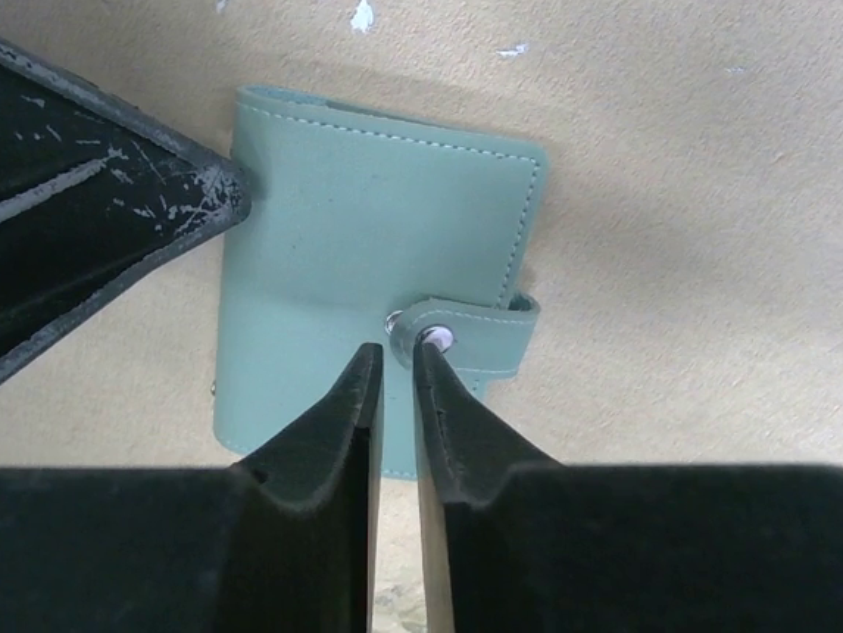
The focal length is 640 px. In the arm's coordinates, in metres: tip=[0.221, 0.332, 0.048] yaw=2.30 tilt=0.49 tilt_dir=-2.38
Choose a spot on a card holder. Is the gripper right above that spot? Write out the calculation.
Card holder: pixel (372, 250)
Going straight down, the gripper lands at: (399, 323)
Error right in the image ≈ -0.006 m
Error up in the image ≈ 0.019 m
Image right, in the arm's axes = (cos(yaw), sin(yaw)) = (cos(2.30), sin(2.30)) = (-0.666, 0.746)
Image up, in the arm's axes = (-sin(yaw), cos(yaw)) = (-0.746, -0.666)
Move = error right × image right + error up × image up = -0.006 × (-0.666, 0.746) + 0.019 × (-0.746, -0.666) = (-0.010, -0.017) m
Goal = tip + move = (0.221, 0.332) + (-0.010, -0.017) = (0.211, 0.315) m
Distance to move = √((-0.010)² + (-0.017)²) = 0.01972 m
Lined up (within 0.02 m)? 0.01972 < 0.02, so yes
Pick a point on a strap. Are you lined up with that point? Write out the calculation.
Strap: pixel (490, 330)
Going straight down, the gripper lands at: (399, 323)
Error right in the image ≈ 0.023 m
Error up in the image ≈ -0.002 m
Image right, in the arm's axes = (cos(yaw), sin(yaw)) = (cos(2.30), sin(2.30)) = (-0.666, 0.746)
Image up, in the arm's axes = (-sin(yaw), cos(yaw)) = (-0.746, -0.666)
Move = error right × image right + error up × image up = 0.023 × (-0.666, 0.746) + (-0.002) × (-0.746, -0.666) = (-0.014, 0.018) m
Goal = tip + move = (0.221, 0.332) + (-0.014, 0.018) = (0.207, 0.350) m
Distance to move = √((-0.014)² + 0.018²) = 0.023 m
Lined up (within 0.02 m)? 0.023 ≥ 0.02, so no
